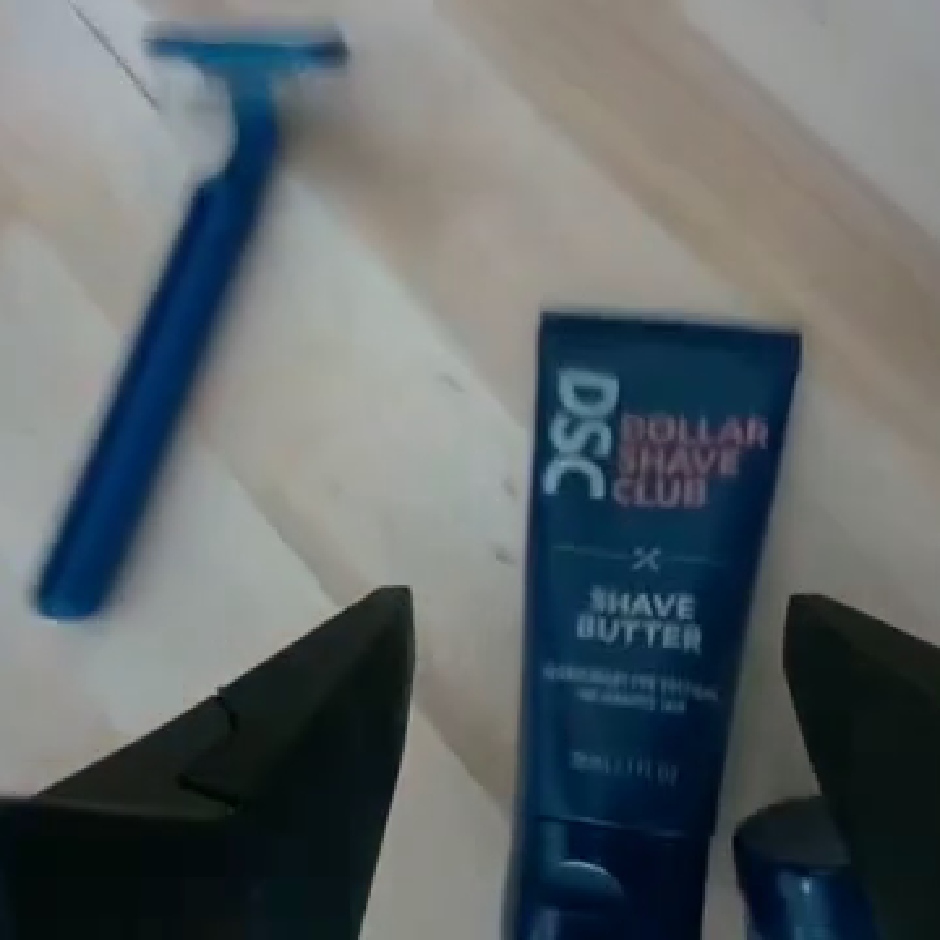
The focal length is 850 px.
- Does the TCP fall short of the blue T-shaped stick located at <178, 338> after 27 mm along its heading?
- Yes.
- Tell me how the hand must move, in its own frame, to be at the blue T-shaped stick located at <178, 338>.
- Left by 77 mm; up by 25 mm; forward by 66 mm.
